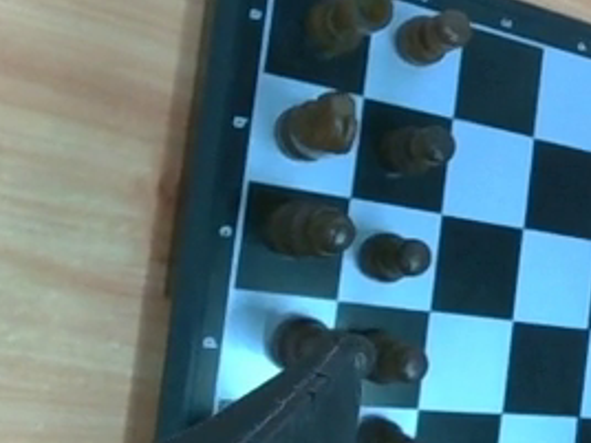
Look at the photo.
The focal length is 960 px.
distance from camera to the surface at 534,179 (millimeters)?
Roughly 318 mm from the viewpoint.
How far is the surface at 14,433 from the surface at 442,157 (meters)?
approx 0.139 m
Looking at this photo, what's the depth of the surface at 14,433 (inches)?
Somewhere near 11.1 in.
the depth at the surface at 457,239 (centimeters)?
Estimated at 30.8 cm.
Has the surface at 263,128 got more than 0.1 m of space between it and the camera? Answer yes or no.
Yes.
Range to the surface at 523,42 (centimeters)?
Roughly 31.8 cm.
